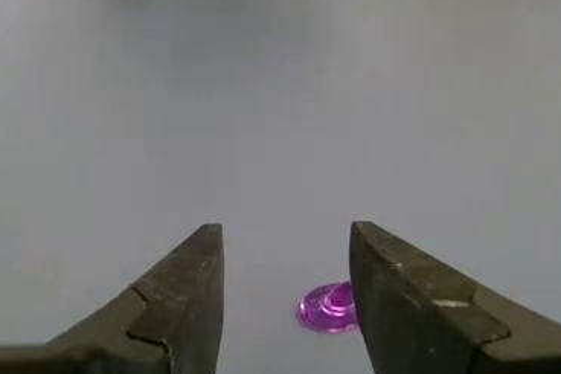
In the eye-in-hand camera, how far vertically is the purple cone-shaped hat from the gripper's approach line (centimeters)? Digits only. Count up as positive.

-3.6

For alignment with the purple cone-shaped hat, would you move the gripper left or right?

right

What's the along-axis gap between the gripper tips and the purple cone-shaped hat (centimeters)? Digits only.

2.8

